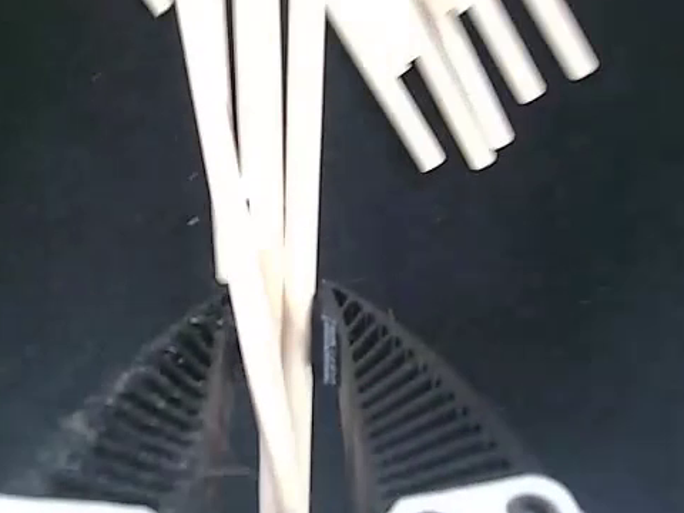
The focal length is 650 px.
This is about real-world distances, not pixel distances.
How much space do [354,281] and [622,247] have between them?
0.302ft

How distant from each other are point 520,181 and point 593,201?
27 mm

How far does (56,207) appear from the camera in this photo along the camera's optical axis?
0.176 metres

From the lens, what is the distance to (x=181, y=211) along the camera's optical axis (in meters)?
0.183

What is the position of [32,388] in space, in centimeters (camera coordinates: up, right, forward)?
(-3.7, -8.8, 18.6)

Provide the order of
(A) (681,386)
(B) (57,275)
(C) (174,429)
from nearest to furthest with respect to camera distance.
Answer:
1. (C) (174,429)
2. (B) (57,275)
3. (A) (681,386)

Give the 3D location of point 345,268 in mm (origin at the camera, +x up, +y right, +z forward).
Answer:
(-4, 1, 198)

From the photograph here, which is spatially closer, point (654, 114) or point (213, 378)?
point (213, 378)

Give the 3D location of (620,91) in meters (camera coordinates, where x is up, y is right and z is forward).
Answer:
(0.052, 0.088, 0.205)

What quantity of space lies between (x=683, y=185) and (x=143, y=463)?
19.7 cm

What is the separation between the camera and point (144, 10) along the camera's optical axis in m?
0.168

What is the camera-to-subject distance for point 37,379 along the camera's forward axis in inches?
7.32

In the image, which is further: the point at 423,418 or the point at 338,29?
the point at 338,29

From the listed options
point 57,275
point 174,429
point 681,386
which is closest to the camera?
point 174,429

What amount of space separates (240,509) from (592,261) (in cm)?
13.8

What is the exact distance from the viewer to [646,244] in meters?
0.220

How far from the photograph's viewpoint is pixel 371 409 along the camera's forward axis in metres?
0.104

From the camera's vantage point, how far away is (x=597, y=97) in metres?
0.203

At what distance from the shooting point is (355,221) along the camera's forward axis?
19.6cm

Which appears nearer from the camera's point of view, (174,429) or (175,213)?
(174,429)

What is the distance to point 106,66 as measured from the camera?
0.556ft

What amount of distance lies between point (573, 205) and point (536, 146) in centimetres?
2.4

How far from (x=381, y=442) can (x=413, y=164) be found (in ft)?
0.373
